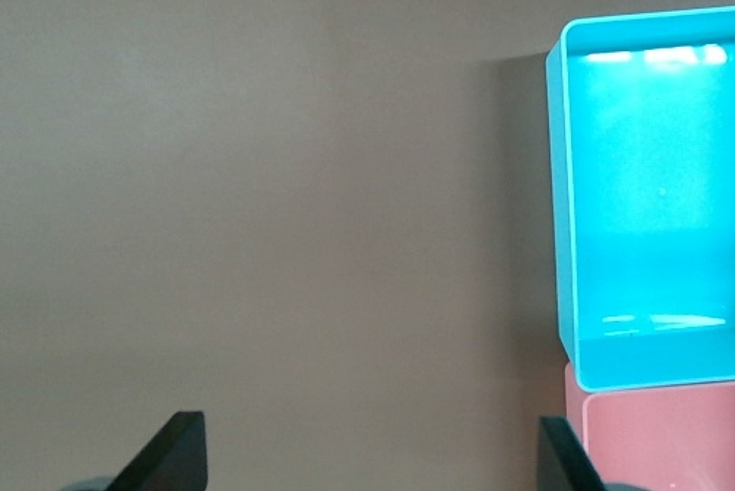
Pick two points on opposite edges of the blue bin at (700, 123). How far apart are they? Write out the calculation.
True size ≈ 31.9 cm
Edge pixels: (700, 10), (718, 379)
Size in the image = √((718 - 700)² + (379 - 10)²) = 369 px
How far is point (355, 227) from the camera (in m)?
0.581
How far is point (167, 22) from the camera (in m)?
0.554
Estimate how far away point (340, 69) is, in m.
0.560
